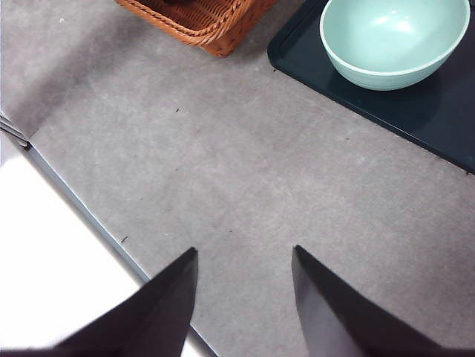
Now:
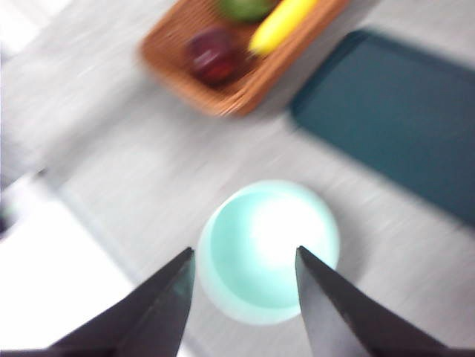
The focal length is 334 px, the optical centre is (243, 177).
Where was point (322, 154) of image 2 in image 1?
[302, 92]
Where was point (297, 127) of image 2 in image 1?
[278, 66]
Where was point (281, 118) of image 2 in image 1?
[261, 59]
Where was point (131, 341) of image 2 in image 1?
on the gripper
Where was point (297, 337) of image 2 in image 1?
[273, 271]
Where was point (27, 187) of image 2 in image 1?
out of view
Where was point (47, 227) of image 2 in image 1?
[17, 176]
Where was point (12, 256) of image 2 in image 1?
out of view
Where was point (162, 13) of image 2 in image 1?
out of view
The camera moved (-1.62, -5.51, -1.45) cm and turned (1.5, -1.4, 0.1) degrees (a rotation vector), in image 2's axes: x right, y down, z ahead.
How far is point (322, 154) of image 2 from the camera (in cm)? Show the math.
In image 1: (302, 92)
Lens distortion: small
Corrected for the turn = (302, 92) rotated by (-1.5, 1.4, -0.1) degrees = (310, 101)
Parallax in y = 101 − 154 = -53 px
Pixels from centre = 101 − 177 = -76 px
Depth = (focal length × move down − pixels from centre × move ahead) / parallax = (334 × (-5.51) − (-76) × (-1.45)) / (-53) = (-1840.34 − 110.2) / (-53) = -1950.54 / (-53) = 36.8 cm
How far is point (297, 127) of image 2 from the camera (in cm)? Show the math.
In image 1: (278, 66)
Lens distortion: small
Corrected for the turn = (278, 66) rotated by (-1.5, 1.4, -0.1) degrees = (286, 75)
Parallax in y = 75 − 127 = -52 px
Pixels from centre = 75 − 177 = -102 px
Depth = (focal length × move down − pixels from centre × move ahead) / parallax = (334 × (-5.51) − (-102) × (-1.45)) / (-52) = (-1840.34 − 147.9) / (-52) = -1988.24 / (-52) = 38.2 cm
